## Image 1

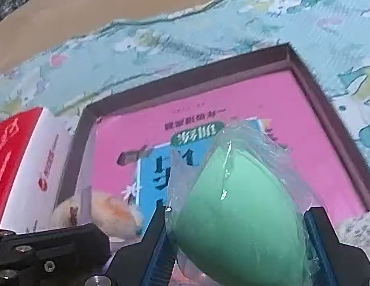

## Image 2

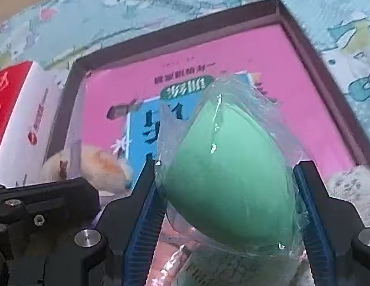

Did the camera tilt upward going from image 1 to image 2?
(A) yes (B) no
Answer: (B)
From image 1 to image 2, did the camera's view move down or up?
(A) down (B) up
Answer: (A)
